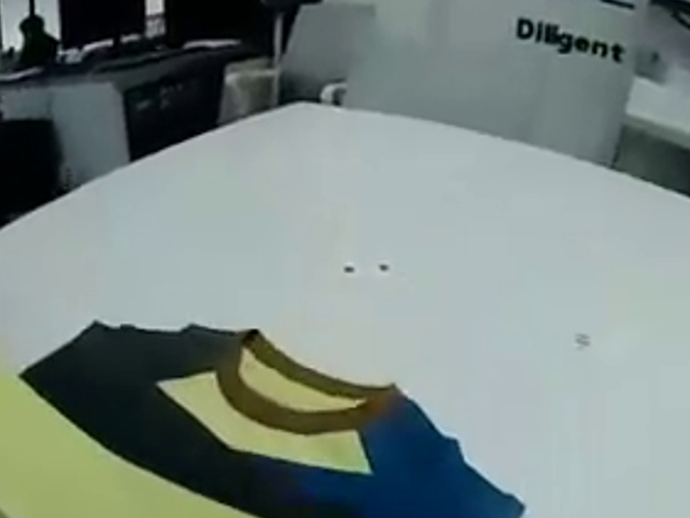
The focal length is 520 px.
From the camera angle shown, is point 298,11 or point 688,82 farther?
point 298,11

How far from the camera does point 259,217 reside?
0.60 metres

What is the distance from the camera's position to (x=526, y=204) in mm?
678

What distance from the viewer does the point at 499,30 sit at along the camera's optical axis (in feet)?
7.68

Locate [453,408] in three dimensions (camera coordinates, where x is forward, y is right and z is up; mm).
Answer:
(343, 75, -103)

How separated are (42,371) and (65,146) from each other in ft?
7.37

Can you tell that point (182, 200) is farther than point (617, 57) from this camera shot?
No

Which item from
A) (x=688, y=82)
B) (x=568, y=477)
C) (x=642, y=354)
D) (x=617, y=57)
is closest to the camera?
(x=568, y=477)

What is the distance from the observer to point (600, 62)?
2178mm

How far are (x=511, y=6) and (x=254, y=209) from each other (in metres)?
2.23

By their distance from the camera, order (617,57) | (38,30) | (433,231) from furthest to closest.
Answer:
(38,30) > (617,57) > (433,231)

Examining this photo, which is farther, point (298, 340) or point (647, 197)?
point (647, 197)

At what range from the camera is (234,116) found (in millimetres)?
2308

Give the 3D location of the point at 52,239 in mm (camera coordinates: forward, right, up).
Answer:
(568, -359, 38)

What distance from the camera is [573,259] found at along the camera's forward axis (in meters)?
0.55

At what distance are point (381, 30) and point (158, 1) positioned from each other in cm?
243.3

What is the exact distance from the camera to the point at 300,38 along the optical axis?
7.610ft

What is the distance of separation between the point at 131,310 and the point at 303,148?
48.2 centimetres

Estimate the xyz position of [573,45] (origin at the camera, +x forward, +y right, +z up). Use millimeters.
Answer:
(2207, 1067, 1089)

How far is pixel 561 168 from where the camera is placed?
84.1 centimetres

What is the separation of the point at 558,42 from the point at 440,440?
2468mm

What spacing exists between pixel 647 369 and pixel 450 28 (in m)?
2.43

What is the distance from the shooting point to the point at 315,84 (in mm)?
2332
